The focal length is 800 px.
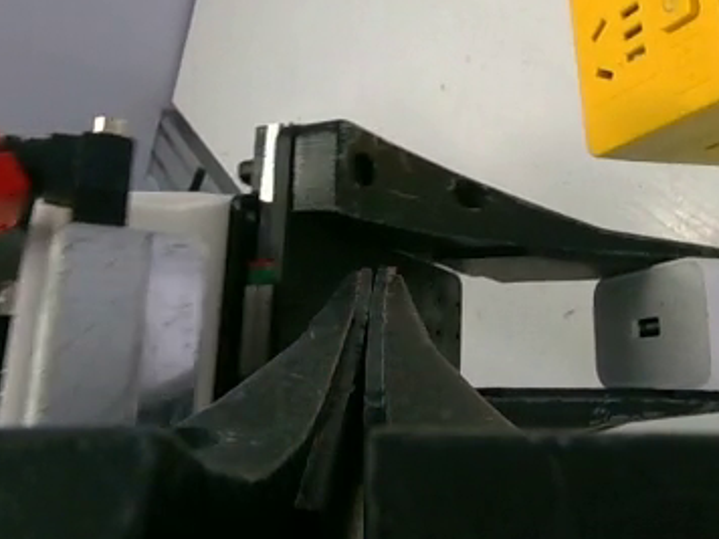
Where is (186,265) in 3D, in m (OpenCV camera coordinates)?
(-0.027, -0.001, 0.127)

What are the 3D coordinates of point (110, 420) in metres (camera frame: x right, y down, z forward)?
(-0.036, 0.022, 0.121)

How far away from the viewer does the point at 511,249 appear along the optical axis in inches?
7.76

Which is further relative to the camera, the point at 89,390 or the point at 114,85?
the point at 114,85

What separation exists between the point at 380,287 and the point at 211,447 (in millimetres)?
65

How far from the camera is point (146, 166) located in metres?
0.83

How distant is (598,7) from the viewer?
21.8 centimetres

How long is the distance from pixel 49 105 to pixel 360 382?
2.426ft

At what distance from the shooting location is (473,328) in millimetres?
400

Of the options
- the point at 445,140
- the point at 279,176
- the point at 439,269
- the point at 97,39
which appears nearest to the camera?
the point at 279,176

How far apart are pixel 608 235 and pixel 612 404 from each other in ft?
0.14

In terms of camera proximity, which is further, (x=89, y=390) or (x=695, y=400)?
(x=695, y=400)

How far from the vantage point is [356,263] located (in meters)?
0.19

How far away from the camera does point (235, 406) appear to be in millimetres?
87

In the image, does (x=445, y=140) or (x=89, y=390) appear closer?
(x=89, y=390)

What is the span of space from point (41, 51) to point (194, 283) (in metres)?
0.68

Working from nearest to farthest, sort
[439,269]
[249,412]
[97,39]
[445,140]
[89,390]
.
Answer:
[249,412], [89,390], [439,269], [445,140], [97,39]

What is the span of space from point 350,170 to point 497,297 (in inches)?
8.85

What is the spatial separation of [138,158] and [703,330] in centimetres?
72.1

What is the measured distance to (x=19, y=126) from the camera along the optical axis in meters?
0.75

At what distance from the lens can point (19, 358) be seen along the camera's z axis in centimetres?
12.3

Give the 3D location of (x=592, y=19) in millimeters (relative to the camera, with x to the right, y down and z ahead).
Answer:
(68, -73, 221)

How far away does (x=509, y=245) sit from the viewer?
196mm
